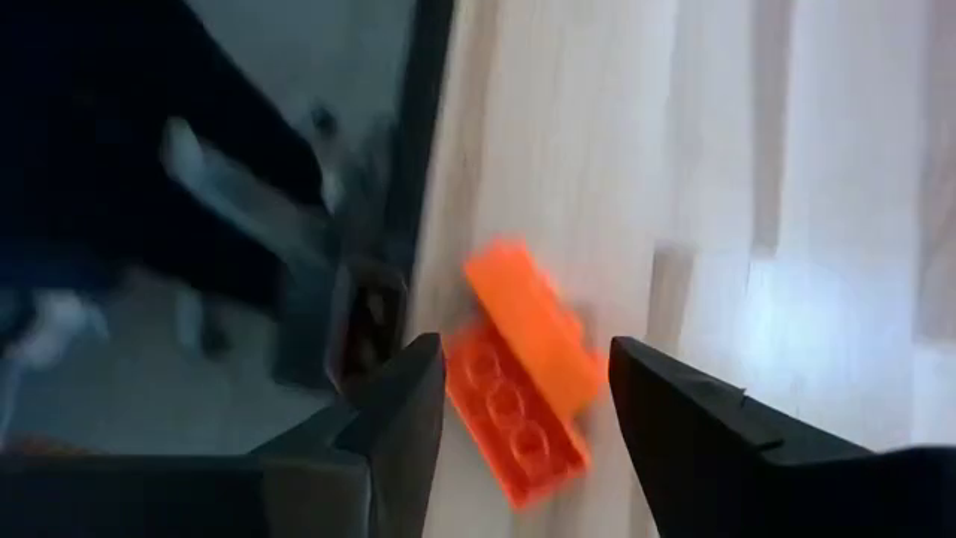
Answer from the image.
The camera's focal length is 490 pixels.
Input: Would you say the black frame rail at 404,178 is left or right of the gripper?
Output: Left.
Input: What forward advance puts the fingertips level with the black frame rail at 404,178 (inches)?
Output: About 5.6 in.
